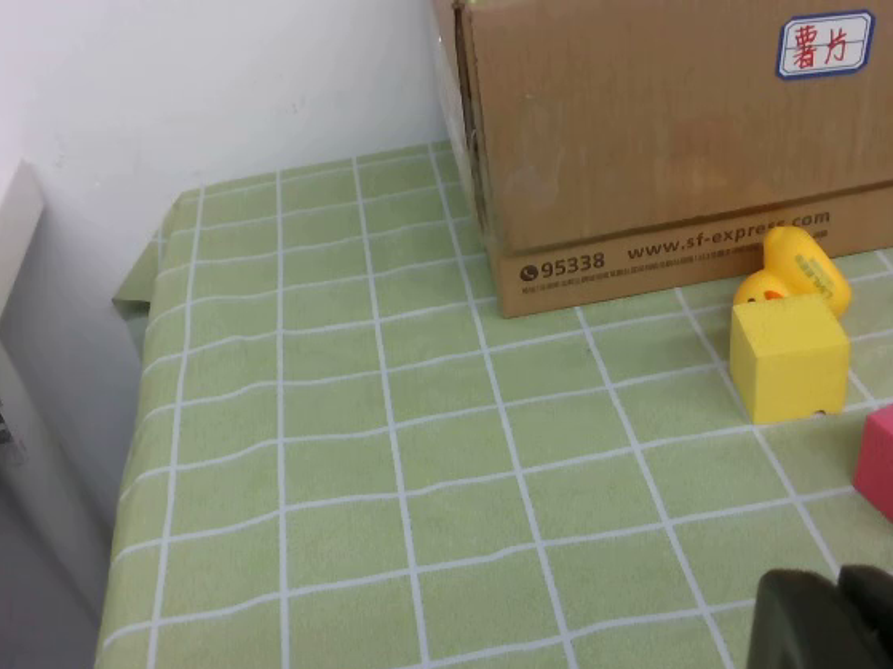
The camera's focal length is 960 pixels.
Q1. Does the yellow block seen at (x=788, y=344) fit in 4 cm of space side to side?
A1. No

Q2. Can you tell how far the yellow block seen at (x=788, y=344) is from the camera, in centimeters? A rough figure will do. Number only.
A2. 39

